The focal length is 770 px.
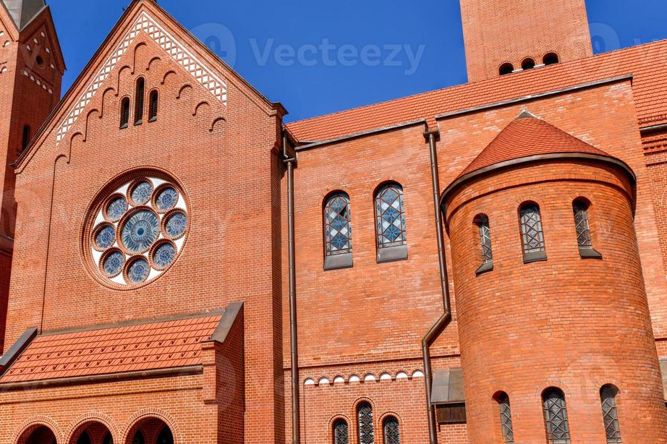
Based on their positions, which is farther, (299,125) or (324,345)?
(299,125)

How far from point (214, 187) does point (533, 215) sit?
8.60 metres

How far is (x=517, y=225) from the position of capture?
16298 millimetres

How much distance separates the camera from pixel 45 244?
2230 cm

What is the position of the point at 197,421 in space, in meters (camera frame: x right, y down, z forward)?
(-3.07, 4.54, 17.12)

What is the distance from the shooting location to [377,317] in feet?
61.8

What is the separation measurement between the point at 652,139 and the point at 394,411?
29.7ft

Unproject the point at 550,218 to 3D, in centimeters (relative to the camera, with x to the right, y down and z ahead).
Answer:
(436, -6, 1608)

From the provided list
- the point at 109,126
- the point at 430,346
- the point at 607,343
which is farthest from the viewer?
the point at 109,126

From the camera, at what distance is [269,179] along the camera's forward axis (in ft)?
66.4

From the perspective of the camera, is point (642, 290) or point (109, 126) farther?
point (109, 126)

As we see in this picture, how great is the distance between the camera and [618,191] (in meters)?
16.9

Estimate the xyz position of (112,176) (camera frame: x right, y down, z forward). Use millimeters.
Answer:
(-6529, -1363, 22250)

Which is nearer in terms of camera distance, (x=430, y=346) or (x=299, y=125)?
(x=430, y=346)

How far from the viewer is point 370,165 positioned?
806 inches

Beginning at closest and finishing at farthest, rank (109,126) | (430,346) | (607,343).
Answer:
(607,343)
(430,346)
(109,126)

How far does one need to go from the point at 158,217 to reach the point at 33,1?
1574cm

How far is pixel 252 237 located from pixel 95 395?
5.57m

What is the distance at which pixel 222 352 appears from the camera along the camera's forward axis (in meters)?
17.7

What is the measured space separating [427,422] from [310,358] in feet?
10.7

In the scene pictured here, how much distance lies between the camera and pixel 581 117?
63.0 ft

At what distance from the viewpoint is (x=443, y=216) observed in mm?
18929

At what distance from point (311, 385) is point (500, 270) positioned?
5611mm
